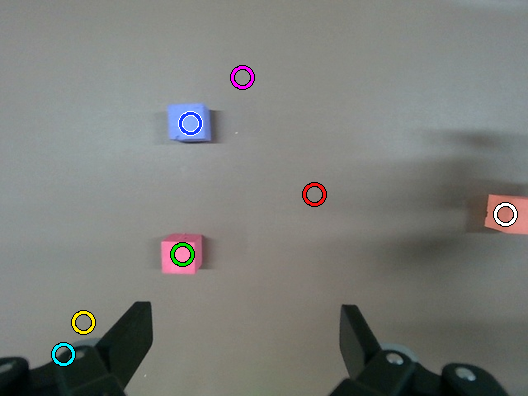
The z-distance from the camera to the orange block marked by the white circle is 0.561 m.
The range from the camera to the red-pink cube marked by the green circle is 0.569 m.
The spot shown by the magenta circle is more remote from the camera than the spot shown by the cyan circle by 0.484 m.
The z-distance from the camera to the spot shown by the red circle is 0.613 m.
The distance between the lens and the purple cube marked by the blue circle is 0.542 m.
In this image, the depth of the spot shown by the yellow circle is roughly 0.649 m.
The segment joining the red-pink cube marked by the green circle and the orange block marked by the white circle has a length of 0.578 m.
